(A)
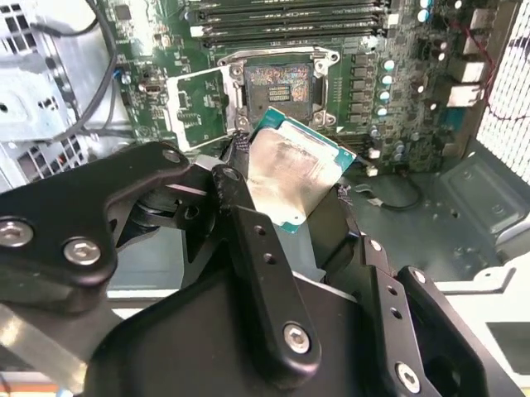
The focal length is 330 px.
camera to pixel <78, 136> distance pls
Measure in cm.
33.3cm.
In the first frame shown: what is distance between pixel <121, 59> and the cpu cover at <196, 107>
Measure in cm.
7.4cm.
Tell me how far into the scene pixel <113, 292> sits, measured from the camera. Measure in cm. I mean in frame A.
22.7cm.
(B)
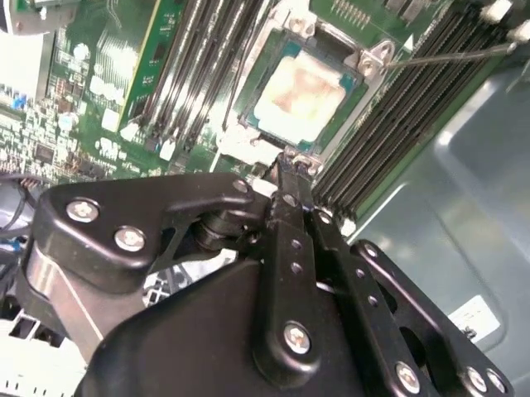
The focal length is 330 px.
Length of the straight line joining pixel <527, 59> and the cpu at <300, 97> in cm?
12.2cm.
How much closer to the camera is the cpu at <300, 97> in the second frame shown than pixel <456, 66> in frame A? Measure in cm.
7.2cm.
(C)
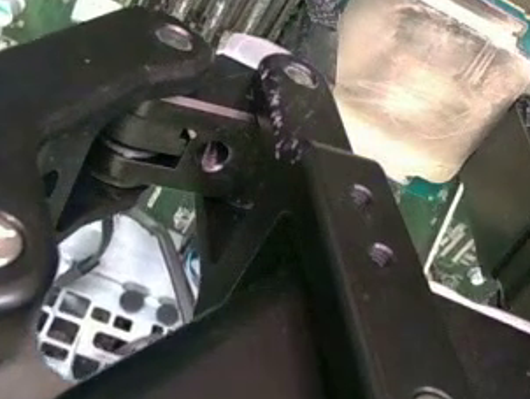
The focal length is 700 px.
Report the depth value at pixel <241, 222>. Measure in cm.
10.6cm.
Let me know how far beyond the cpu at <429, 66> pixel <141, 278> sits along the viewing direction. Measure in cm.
18.4cm.
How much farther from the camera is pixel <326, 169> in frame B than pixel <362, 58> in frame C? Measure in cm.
8.7cm.
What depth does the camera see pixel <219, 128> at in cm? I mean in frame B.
20.8cm.
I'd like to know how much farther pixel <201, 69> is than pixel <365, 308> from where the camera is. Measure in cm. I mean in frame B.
10.7cm.
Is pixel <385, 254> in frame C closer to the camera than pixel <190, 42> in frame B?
Yes.
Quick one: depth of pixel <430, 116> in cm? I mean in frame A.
30.2cm.
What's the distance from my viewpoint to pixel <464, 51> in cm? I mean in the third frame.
13.5cm.
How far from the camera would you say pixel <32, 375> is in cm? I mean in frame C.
6.7cm.
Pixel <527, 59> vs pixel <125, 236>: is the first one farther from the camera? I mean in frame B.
Yes.
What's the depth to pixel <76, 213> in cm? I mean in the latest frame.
9.8cm.
